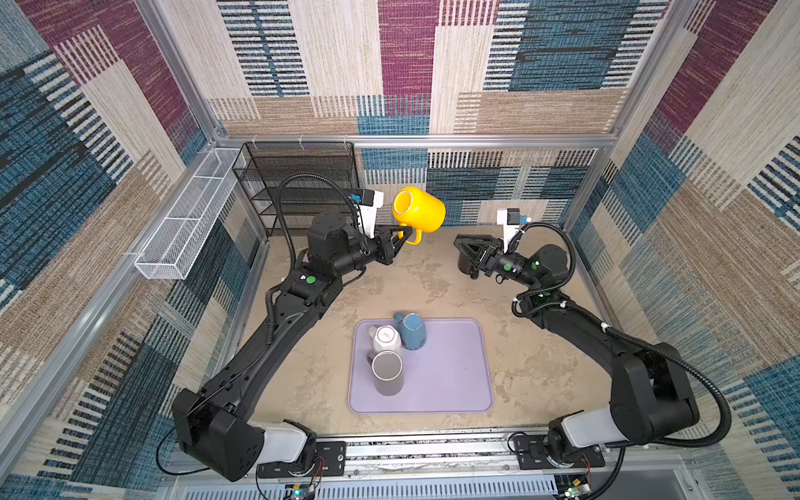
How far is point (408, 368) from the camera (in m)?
0.905
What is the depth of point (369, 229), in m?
0.607
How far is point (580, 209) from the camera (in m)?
1.180
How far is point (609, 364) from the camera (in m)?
0.491
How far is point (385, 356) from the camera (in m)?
0.798
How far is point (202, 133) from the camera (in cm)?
91.3
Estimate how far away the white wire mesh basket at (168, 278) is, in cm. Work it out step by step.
Actual size ≈ 7.5 cm
Opposite edges: (149, 278), (186, 279)
Size in the image = √((186 - 149)² + (279 - 278)²) = 37 px
Focal length ≈ 320 px
Depth = focal length · actual size / size in the image = 320 · 7.5 / 37 = 64.9 cm
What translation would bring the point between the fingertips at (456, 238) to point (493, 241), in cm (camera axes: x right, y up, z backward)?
7.5, -0.6, 2.8
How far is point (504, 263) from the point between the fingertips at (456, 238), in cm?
11.9
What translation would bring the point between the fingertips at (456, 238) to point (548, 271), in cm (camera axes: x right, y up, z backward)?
15.7, -7.0, 11.3
